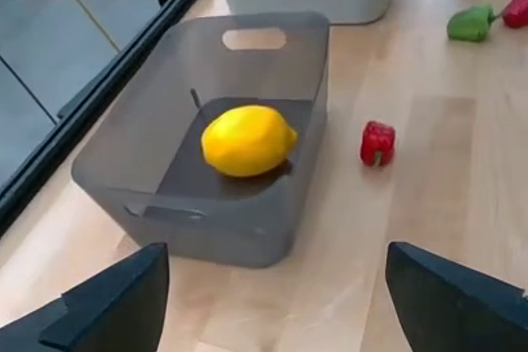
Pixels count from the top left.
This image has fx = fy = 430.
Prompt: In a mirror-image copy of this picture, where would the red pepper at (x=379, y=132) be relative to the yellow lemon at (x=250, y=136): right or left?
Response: Left

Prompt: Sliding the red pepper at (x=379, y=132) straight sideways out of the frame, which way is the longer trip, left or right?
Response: Left

